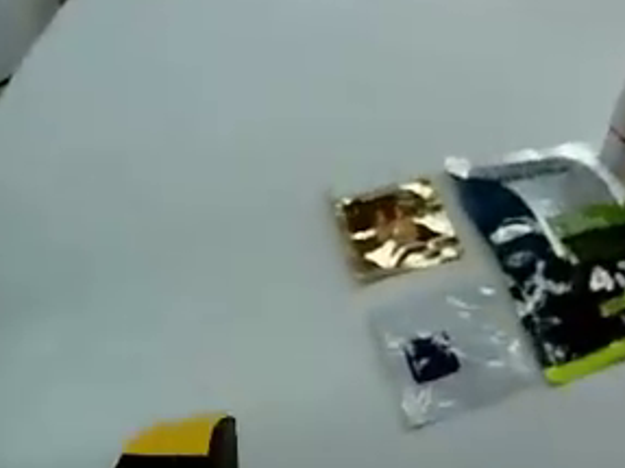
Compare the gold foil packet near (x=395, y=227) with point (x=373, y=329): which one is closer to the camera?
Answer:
point (x=373, y=329)
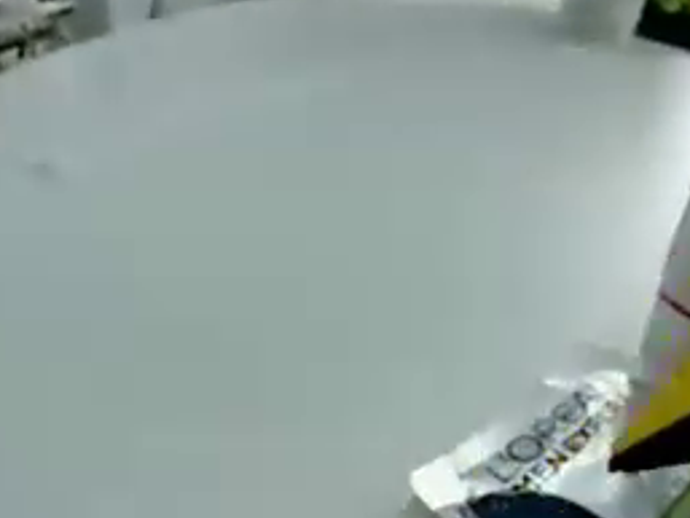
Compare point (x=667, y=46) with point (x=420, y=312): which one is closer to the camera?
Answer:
point (x=420, y=312)
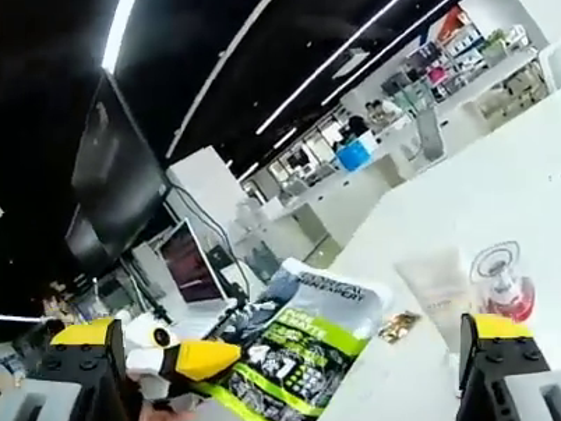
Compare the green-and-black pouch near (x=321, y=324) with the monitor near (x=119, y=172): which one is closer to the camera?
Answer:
green-and-black pouch
